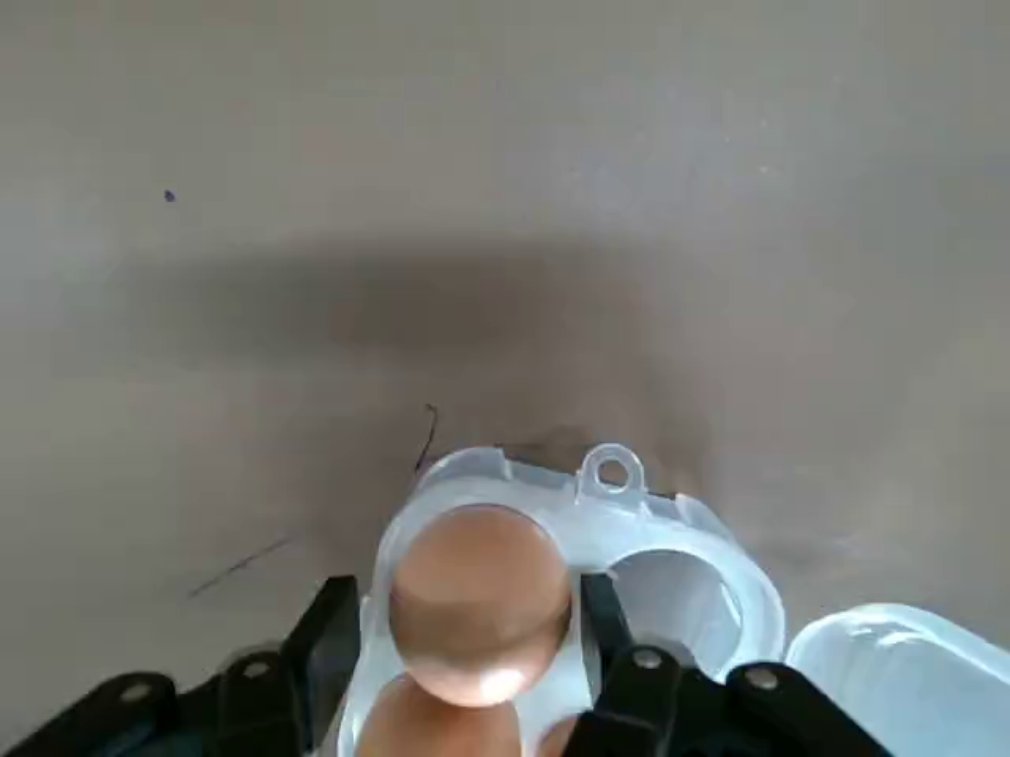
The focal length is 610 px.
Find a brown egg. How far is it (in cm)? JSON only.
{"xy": [482, 590], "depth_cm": 13.2}
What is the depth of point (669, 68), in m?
0.154
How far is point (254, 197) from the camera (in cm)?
16.7
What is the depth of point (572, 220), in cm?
16.3
